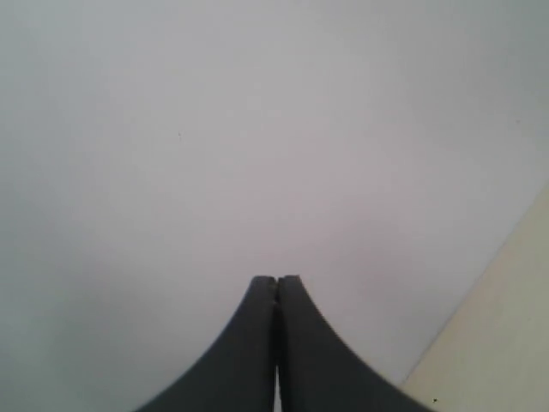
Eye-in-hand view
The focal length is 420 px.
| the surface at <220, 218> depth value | 28.0 inches |
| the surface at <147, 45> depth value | 25.5 inches |
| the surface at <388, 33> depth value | 23.3 inches |
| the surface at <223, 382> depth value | 2.7 inches |
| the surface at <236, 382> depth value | 2.7 inches |
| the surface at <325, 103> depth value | 25.0 inches |
